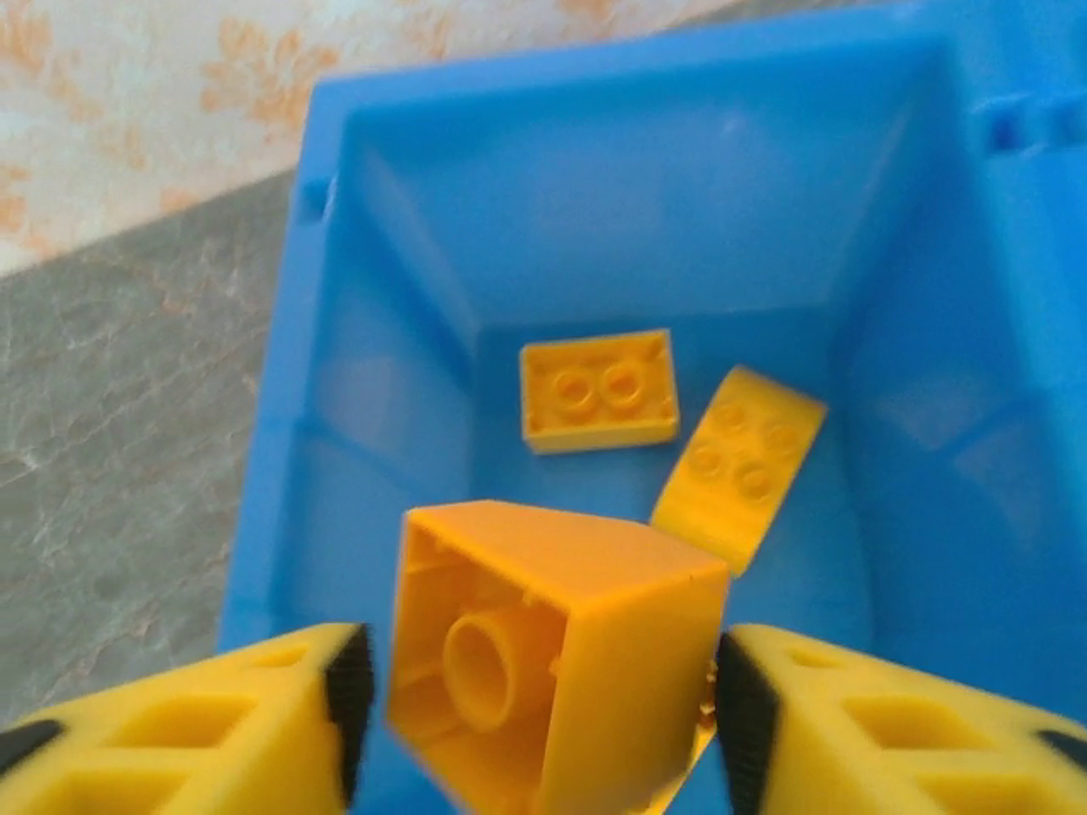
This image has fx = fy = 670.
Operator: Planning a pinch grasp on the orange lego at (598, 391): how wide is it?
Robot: around 4.9 centimeters
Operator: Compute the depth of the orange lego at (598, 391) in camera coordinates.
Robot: around 21.8 centimeters
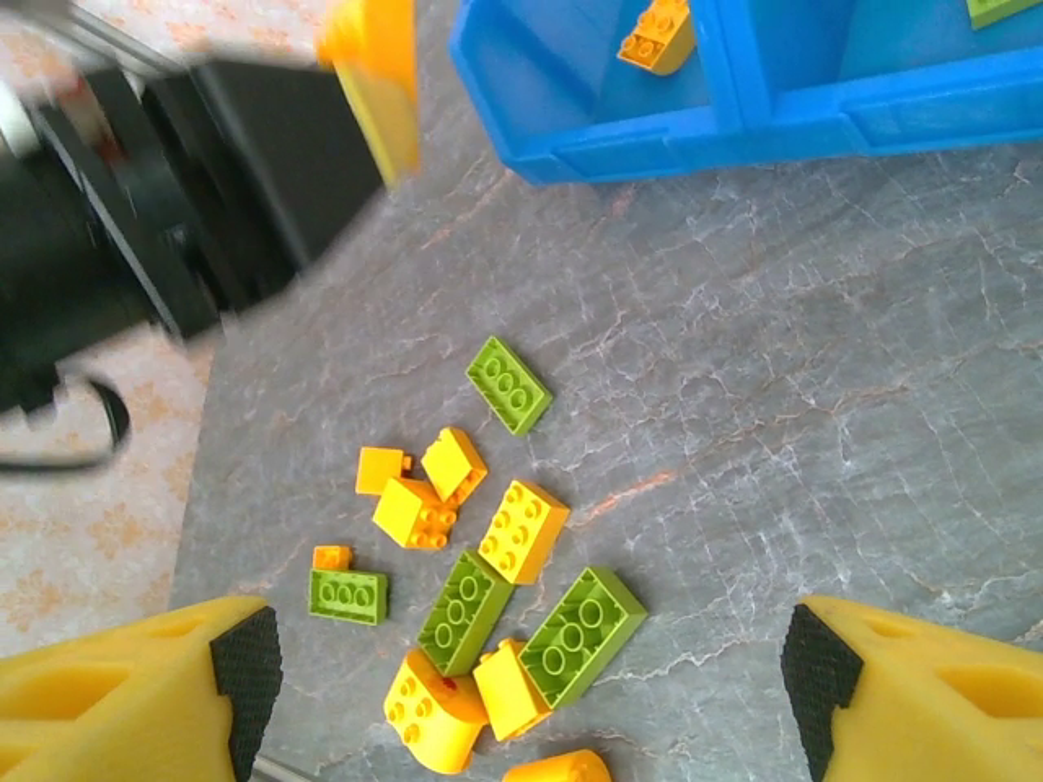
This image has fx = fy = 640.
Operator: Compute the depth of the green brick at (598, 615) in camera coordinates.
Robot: around 31.5 centimeters
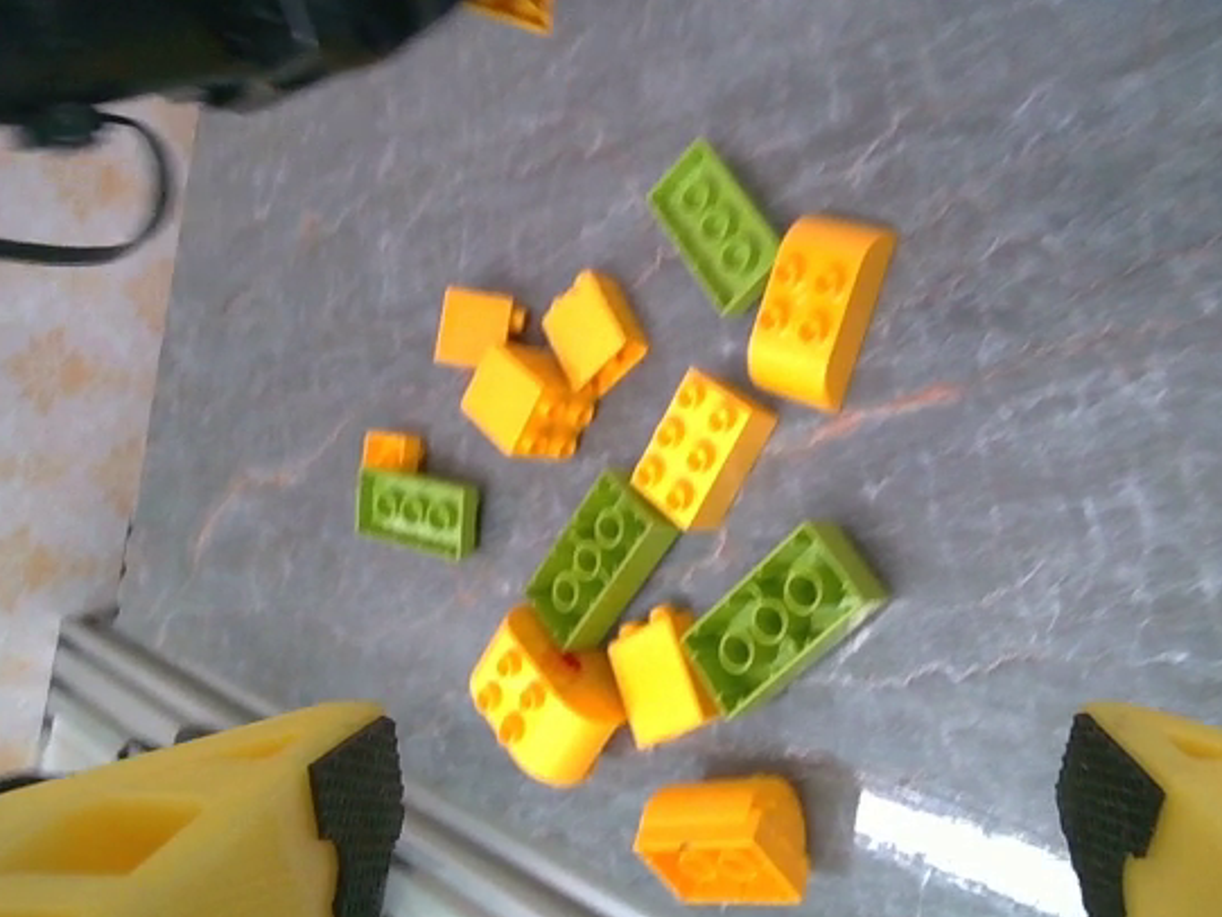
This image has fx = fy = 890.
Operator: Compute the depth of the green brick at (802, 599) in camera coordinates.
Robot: around 28.1 centimeters
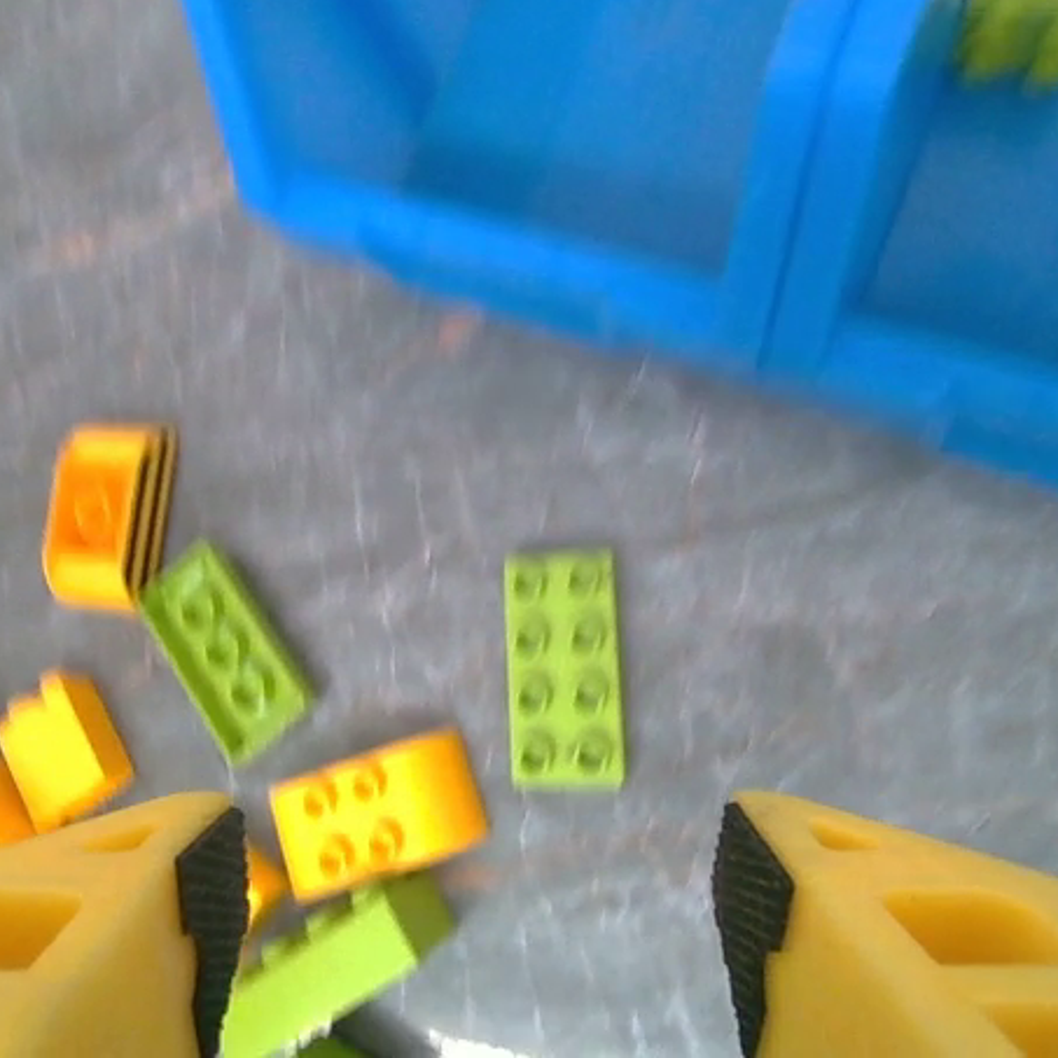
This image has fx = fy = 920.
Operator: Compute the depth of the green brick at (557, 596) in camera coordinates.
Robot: around 26.3 centimeters
